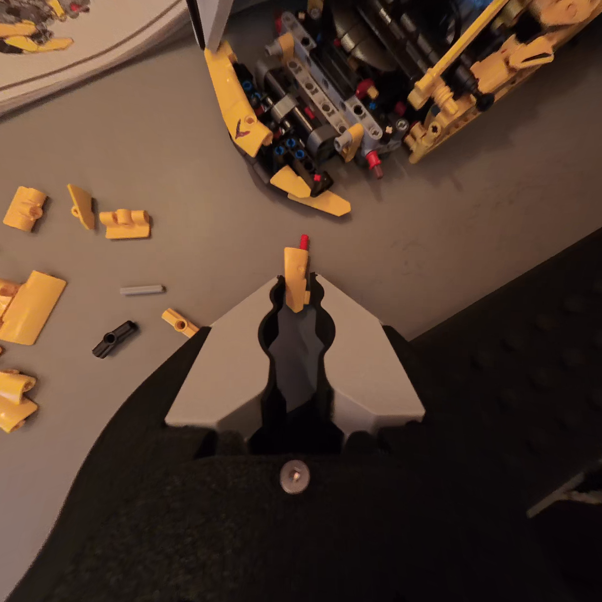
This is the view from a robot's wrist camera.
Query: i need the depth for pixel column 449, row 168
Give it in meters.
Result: In camera coordinates, pixel column 449, row 168 has a depth of 0.171 metres.
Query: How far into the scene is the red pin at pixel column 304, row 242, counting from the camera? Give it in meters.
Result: The camera depth at the red pin at pixel column 304, row 242 is 0.154 metres.
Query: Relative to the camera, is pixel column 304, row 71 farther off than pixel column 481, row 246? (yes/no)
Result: No.
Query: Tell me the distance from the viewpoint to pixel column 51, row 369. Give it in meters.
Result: In this image, the depth of pixel column 51, row 369 is roughly 0.144 metres.
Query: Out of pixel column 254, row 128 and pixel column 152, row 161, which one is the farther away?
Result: In terms of distance to the camera, between pixel column 254, row 128 and pixel column 152, row 161 the larger belongs to pixel column 152, row 161.
